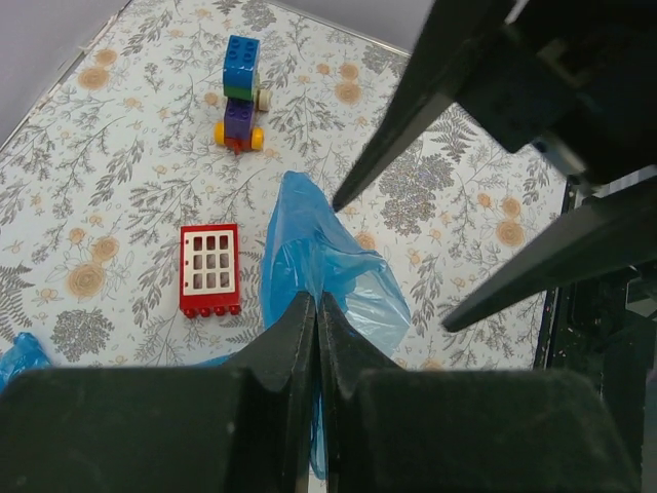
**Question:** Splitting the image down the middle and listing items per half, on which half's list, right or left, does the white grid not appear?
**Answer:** Right.

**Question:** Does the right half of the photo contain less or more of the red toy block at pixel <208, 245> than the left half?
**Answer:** Less.

